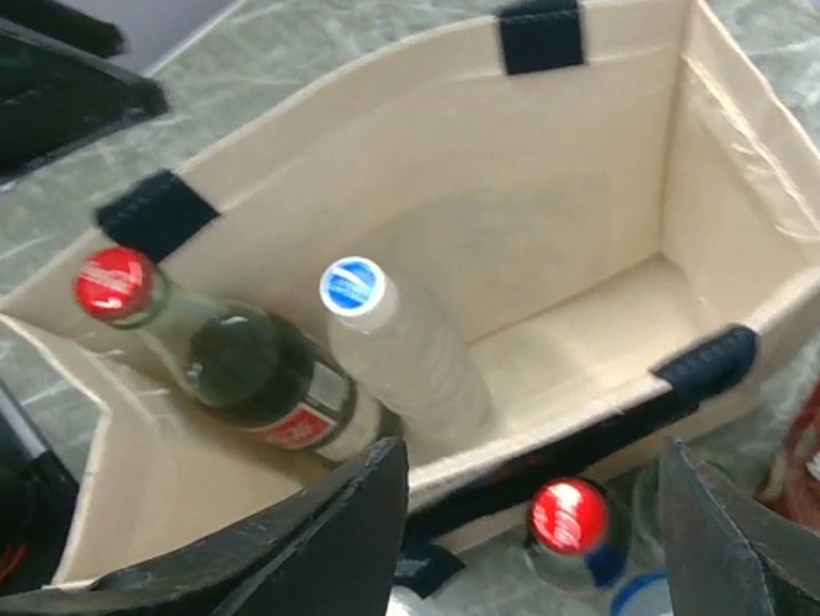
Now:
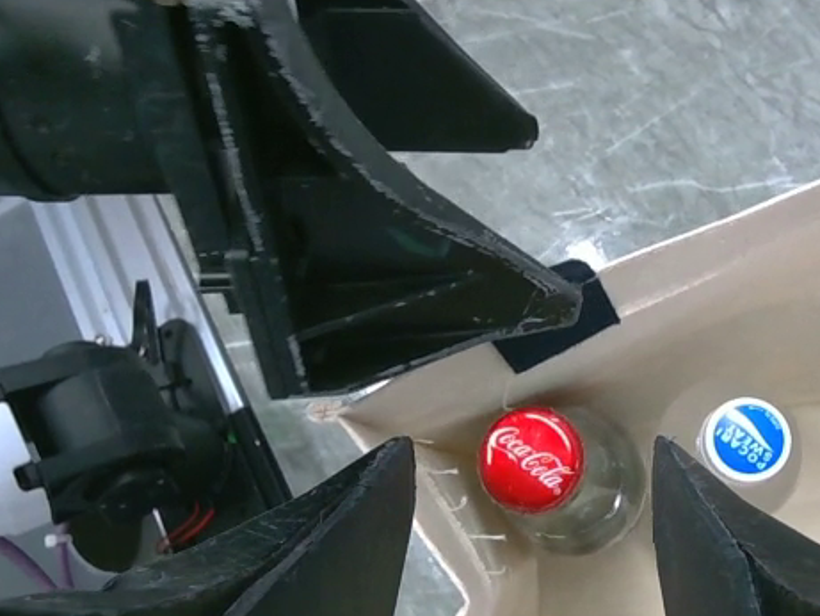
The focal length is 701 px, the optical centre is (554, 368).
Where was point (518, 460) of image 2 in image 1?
[96, 280]
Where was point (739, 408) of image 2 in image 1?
[342, 266]
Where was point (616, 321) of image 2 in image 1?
[217, 215]
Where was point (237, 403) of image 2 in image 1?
[39, 449]
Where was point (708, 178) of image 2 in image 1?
hidden
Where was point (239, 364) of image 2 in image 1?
[36, 415]
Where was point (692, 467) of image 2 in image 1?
on the gripper
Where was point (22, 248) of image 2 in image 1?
out of view
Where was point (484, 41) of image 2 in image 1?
[216, 104]
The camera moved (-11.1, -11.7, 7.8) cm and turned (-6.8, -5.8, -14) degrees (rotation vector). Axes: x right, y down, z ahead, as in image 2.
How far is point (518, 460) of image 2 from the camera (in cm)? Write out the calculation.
Match in image 1: (96, 280)
Lens distortion: small
With the camera's turn undone = (96, 280) rotated by (6.8, 5.8, 14) degrees = (222, 104)
Parallax in y = 104 - 460 = -356 px
Pixels from centre = 104 - 368 = -264 px
Depth = (focal length · move down - pixels from centre · move ahead) / parallax = (701 · (-11.7) - (-264) · 7.8) / (-356) = (-8201.7 - (-2059.2)) / (-356) = -6142.5 / (-356) = 17.3 cm
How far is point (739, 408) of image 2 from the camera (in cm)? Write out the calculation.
Match in image 1: (342, 266)
Lens distortion: small
With the camera's turn undone = (342, 266) rotated by (6.8, 5.8, 14) degrees = (453, 143)
Parallax in x = 453 - 739 = -286 px
Pixels from centre = 453 - 554 = -101 px
Depth = (focal length · move right - pixels from centre · move ahead) / parallax = (701 · (-11.1) - (-101) · 7.8) / (-286) = (-7781.1 - (-787.8)) / (-286) = -6993.3 / (-286) = 24.5 cm
